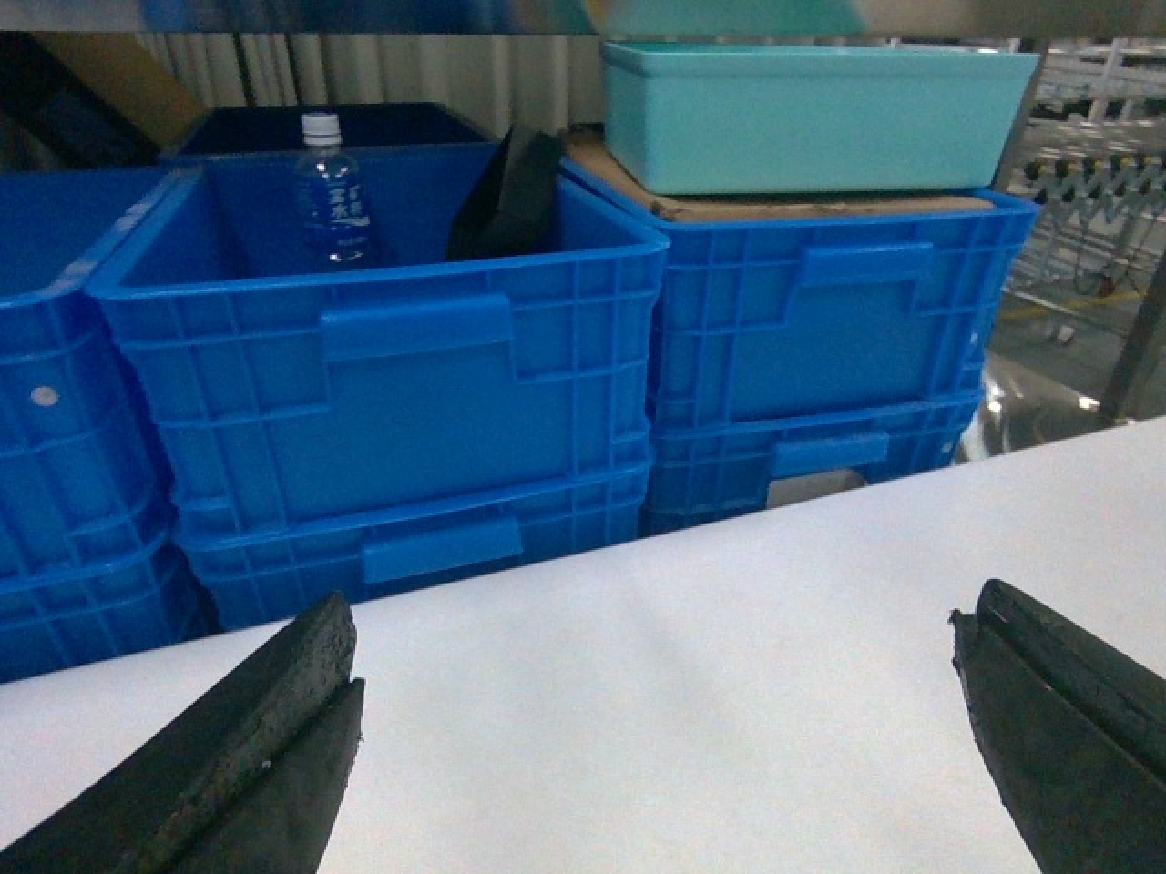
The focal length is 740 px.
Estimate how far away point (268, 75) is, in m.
1.65
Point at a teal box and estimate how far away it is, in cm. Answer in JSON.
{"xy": [705, 119], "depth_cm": 54.5}
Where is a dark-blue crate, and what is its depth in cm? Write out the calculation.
Pixel: (314, 396)
Opposite edges: (134, 365), (660, 272)
Size in the image = √((660 - 134)² + (365 - 272)²) = 534 px
Actual size ≈ 29.5 cm
Depth = focal length × actual size / size in the image = 740 × 29.5 / 534 = 40.9 cm
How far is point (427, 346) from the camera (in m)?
0.41
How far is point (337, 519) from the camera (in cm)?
45.9
